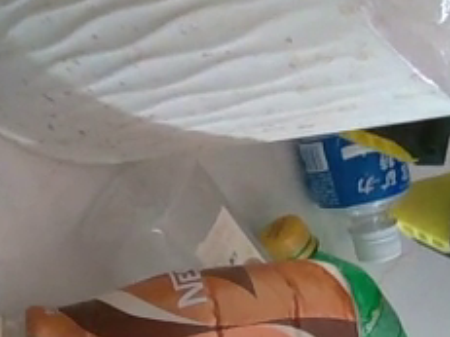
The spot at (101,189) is 0.0 cm above the tabletop.
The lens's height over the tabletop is 30.1 cm.
